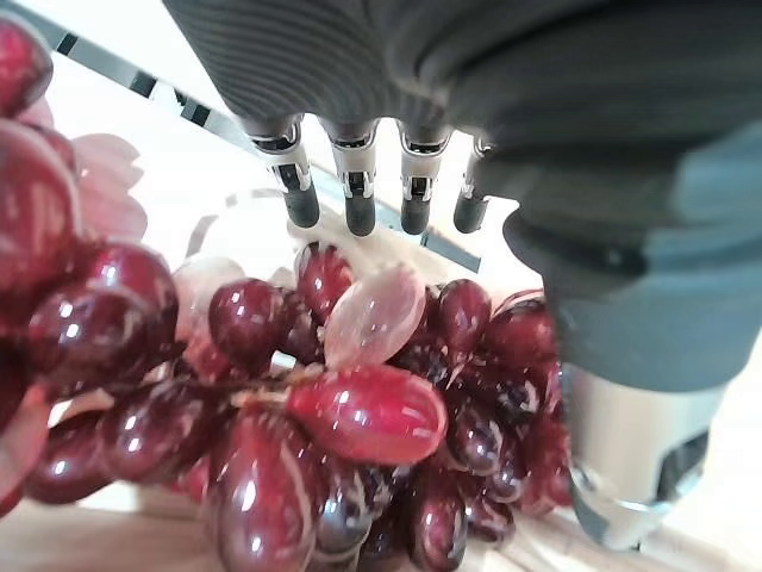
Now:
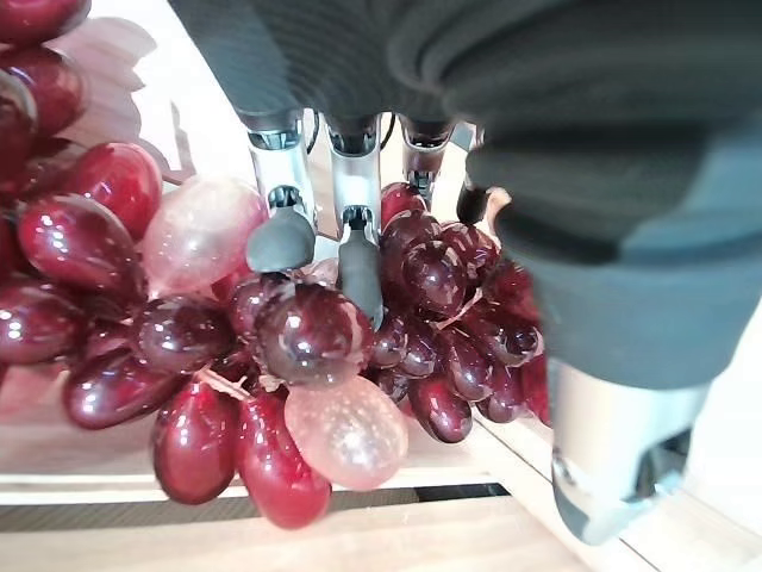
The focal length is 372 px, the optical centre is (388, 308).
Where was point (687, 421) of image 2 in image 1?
on the gripper
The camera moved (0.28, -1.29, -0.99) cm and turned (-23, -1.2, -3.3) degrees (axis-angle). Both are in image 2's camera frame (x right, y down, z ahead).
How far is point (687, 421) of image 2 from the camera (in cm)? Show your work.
In image 1: it moves with the camera, so can't triangulate
Estimated depth ≈ 6.4 cm
